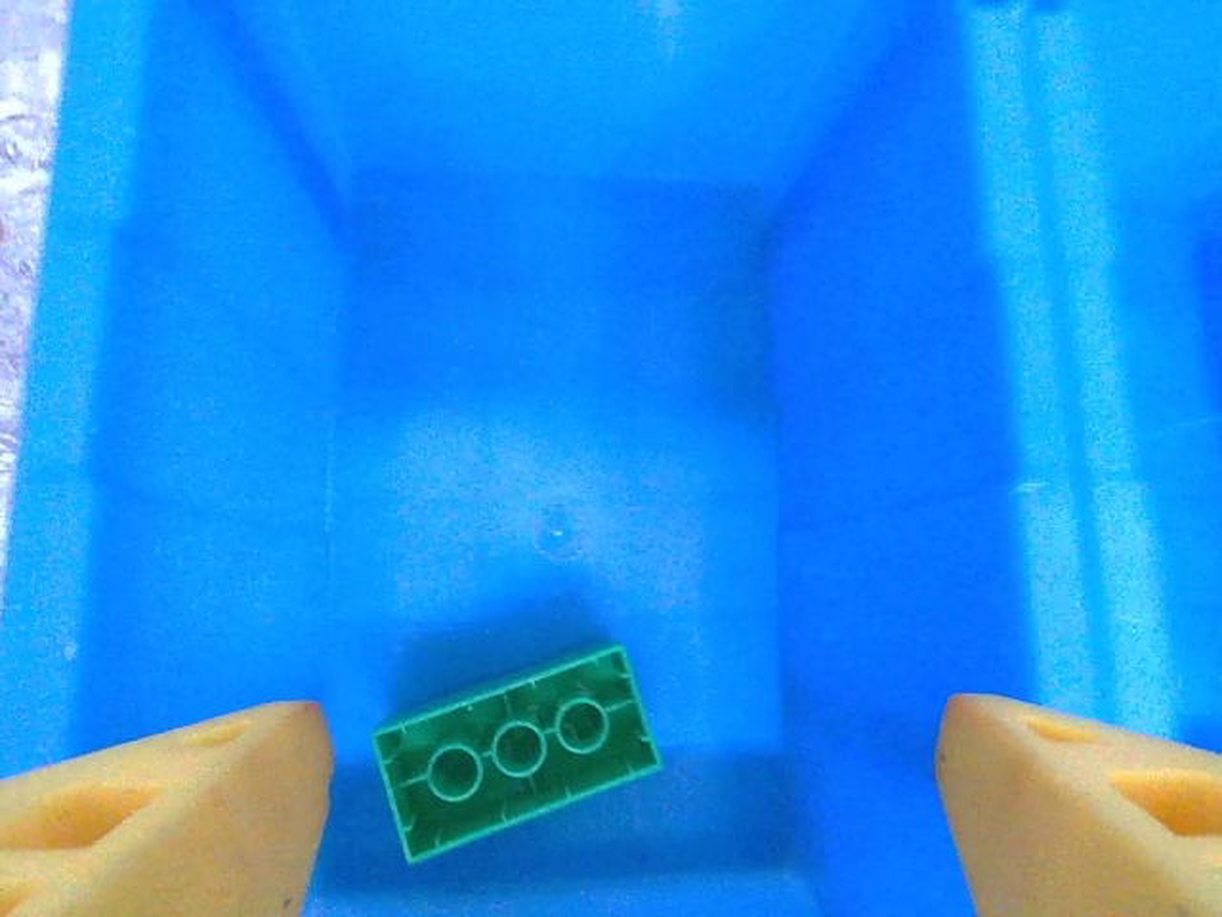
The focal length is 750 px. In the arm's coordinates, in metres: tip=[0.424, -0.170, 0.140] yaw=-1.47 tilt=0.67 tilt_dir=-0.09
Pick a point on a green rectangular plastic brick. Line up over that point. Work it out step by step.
Green rectangular plastic brick: at (516, 751)
Where the gripper would land: (573, 680)
Error right in the picture ≈ -0.014 m
Error up in the picture ≈ -0.017 m
Picture right, in the arm's axes = (cos(yaw), sin(yaw)) = (cos(-1.47), sin(-1.47)) = (0.101, -0.995)
Picture up, in the arm's axes = (-sin(yaw), cos(yaw)) = (0.995, 0.101)
Move = error right × picture right + error up × picture up = -0.014 × (0.101, -0.995) + (-0.017) × (0.995, 0.101) = (-0.018, 0.012) m
Target = tip + move = (0.424, -0.170) + (-0.018, 0.012) = (0.406, -0.158) m
Distance to move = √((-0.018)² + 0.012²) = 0.022 m
Lined up already (within 0.02 m)? 0.022 ≥ 0.02, so no
